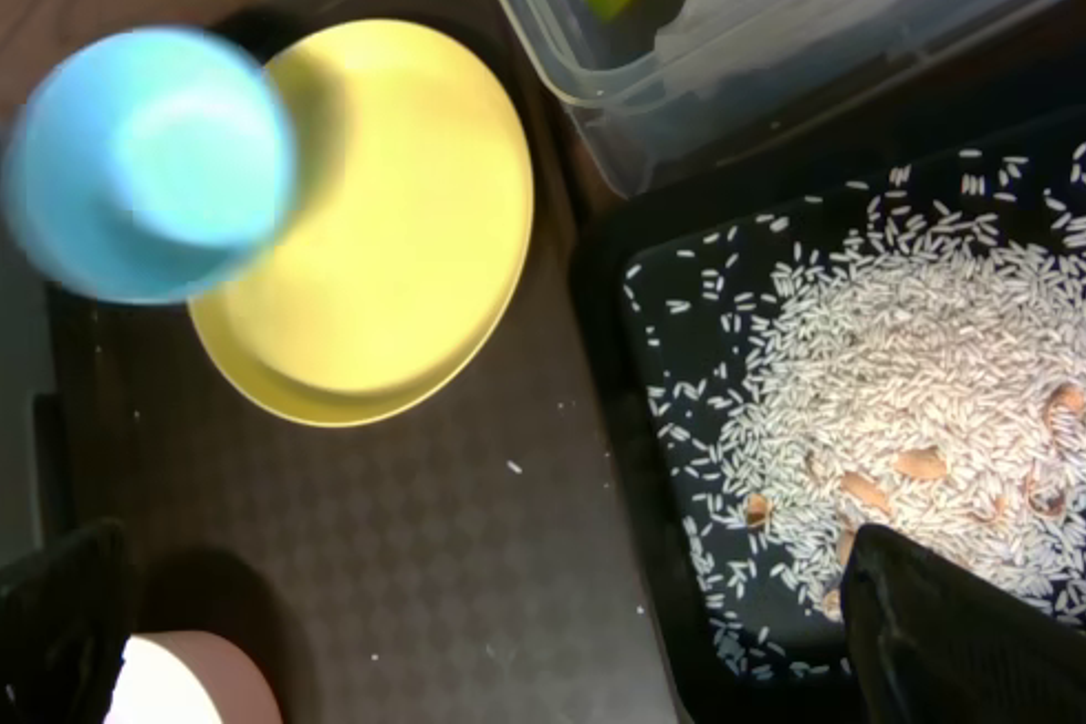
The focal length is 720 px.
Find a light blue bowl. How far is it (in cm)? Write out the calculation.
Pixel: (149, 160)
Edge pixels: (148, 29), (148, 302)
Size in the image = 302 - 29 = 273 px
True size ~ 12.4 cm
Depth = focal length * true size / size in the image = 720 * 12.4 / 273 = 32.7 cm
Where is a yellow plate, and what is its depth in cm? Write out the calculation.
Pixel: (350, 322)
Edge pixels: (312, 424), (437, 31)
Size in the image = sqrt((437 - 312)**2 + (424 - 31)**2) = 412 px
True size ~ 18.3 cm
Depth = focal length * true size / size in the image = 720 * 18.3 / 412 = 32.0 cm
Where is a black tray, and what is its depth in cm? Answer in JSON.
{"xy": [1073, 96], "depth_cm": 23.2}
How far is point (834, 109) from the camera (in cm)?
26.1
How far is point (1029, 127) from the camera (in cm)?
23.7
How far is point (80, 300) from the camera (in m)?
0.41
